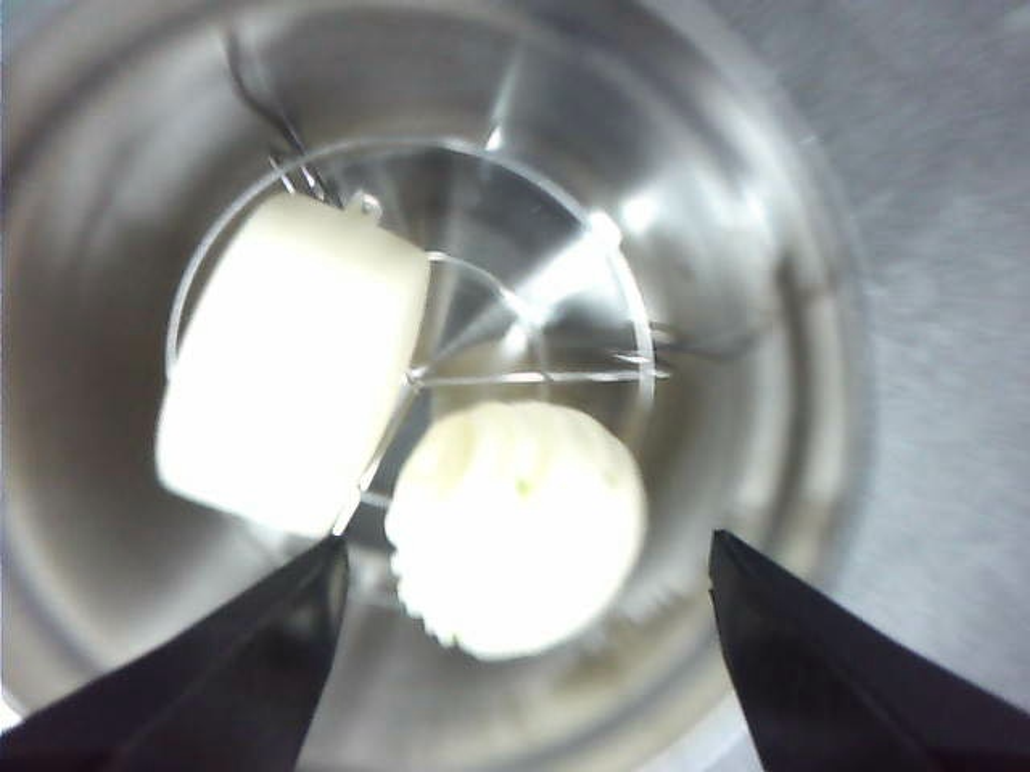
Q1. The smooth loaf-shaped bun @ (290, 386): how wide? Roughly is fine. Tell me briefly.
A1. Edge to edge, the smooth loaf-shaped bun @ (290, 386) spans 0.04 metres.

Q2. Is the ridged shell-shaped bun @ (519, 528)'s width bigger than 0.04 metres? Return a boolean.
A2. true

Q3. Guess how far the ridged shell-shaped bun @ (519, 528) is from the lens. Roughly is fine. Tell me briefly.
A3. The camera is separated from the ridged shell-shaped bun @ (519, 528) by 0.14 metres.

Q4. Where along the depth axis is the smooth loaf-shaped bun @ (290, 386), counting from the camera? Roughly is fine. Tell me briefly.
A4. The z-distance from the camera to the smooth loaf-shaped bun @ (290, 386) is 0.13 metres.

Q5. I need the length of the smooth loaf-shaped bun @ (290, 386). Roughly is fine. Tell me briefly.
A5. The actual length of the smooth loaf-shaped bun @ (290, 386) is close to 0.06 metres.

